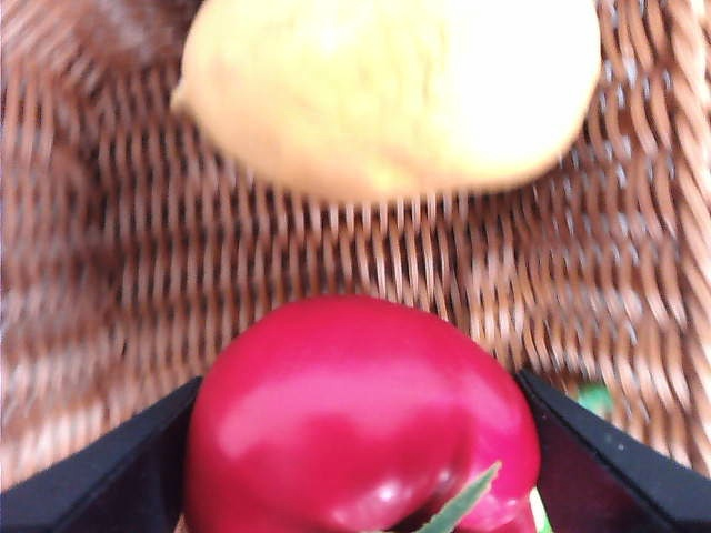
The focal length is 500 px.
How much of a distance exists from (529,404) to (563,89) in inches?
2.70

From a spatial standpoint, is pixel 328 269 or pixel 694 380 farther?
pixel 328 269

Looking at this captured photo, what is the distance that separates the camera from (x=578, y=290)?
0.146m

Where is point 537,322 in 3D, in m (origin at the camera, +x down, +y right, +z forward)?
(0.018, 0.056, 0.163)

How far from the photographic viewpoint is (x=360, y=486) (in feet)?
0.274

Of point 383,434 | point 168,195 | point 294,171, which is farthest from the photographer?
point 168,195

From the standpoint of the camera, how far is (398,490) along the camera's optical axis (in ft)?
0.279

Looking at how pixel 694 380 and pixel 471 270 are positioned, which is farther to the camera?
pixel 471 270

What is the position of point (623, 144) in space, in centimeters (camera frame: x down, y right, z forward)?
(-3.0, 6.4, 12.5)

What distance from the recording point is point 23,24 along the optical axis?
13.1cm

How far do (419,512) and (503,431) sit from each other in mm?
22

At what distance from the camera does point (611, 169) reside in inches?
5.07

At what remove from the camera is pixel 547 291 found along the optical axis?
6.19 inches

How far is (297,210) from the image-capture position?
0.533 feet

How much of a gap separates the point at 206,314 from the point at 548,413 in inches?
4.43

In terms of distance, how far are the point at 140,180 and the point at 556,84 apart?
123 millimetres

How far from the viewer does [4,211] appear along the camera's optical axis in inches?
5.22
